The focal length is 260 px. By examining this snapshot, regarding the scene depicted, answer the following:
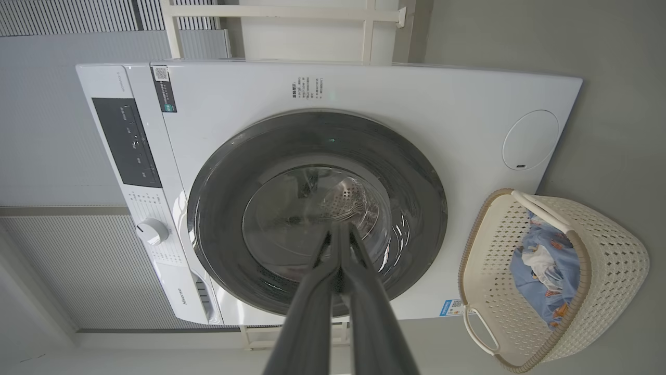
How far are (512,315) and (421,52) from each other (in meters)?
0.90

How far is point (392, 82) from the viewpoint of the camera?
375mm

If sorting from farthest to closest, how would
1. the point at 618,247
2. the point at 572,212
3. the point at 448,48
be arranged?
the point at 448,48 → the point at 572,212 → the point at 618,247

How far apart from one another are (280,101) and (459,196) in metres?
0.36

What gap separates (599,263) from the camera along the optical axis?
0.29 metres

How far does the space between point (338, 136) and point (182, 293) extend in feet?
1.65

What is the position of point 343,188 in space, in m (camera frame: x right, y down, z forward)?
(0.025, 0.008, 0.512)

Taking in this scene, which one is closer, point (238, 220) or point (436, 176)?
point (436, 176)

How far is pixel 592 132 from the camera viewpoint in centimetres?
39.9

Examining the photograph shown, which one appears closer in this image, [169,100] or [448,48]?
[169,100]

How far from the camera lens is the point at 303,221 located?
544 millimetres

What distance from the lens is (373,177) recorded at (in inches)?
16.85

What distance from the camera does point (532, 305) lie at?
1.485ft

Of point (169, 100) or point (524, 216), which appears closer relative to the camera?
point (169, 100)

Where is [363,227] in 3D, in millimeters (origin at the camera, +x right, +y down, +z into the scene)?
(71, 93, 556)

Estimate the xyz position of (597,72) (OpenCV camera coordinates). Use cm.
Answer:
(42.3, -17.8, 38.6)

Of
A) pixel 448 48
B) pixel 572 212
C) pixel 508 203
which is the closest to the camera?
pixel 572 212

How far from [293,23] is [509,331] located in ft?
3.92

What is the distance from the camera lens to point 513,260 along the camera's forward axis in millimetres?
498

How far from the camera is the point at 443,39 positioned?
84.7 cm

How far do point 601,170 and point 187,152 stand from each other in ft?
2.15

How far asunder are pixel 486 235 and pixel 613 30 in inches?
15.12

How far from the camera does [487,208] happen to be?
0.48 metres
